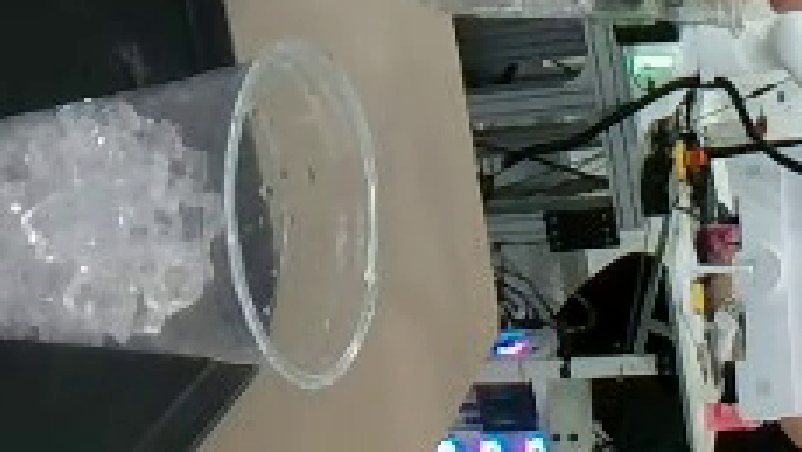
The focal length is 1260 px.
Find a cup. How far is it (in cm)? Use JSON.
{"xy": [190, 215], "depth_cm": 29.4}
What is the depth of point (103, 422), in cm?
48.6
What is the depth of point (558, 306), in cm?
323.2
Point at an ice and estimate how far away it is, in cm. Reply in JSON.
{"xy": [68, 222], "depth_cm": 30.9}
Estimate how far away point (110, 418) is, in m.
0.489
